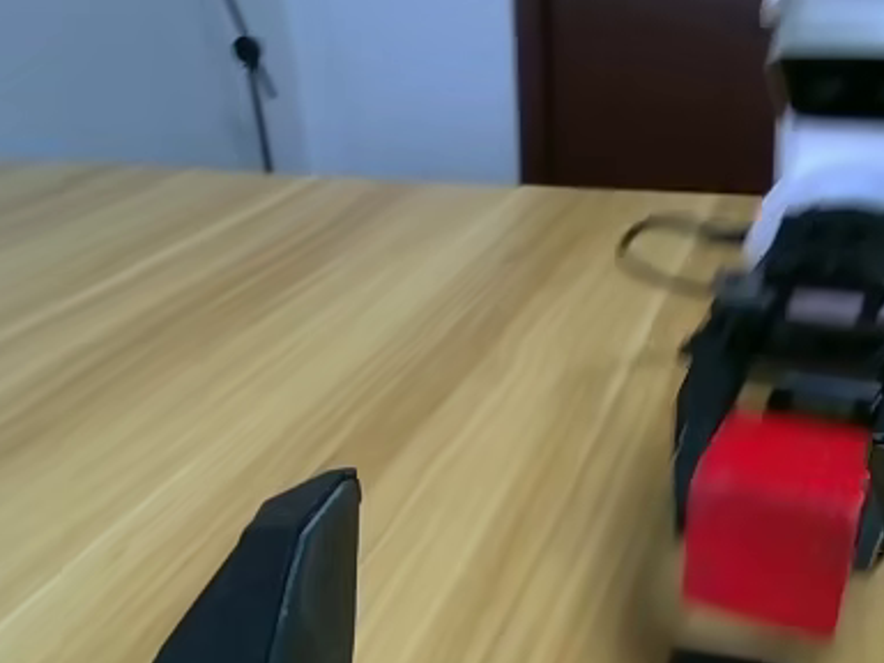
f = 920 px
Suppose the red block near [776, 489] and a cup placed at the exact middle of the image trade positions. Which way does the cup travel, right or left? right
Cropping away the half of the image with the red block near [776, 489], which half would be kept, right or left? left
